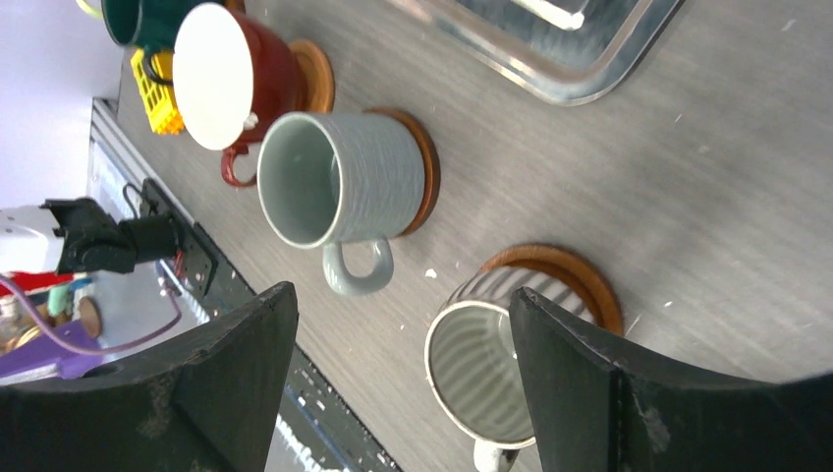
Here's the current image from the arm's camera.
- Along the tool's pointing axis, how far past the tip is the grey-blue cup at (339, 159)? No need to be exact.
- 0.13 m
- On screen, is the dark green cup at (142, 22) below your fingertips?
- no
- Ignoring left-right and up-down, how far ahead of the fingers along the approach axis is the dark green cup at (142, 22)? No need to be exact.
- 0.33 m
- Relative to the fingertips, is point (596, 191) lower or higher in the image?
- higher
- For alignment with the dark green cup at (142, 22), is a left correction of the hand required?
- yes
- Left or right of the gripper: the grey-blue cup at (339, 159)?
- left
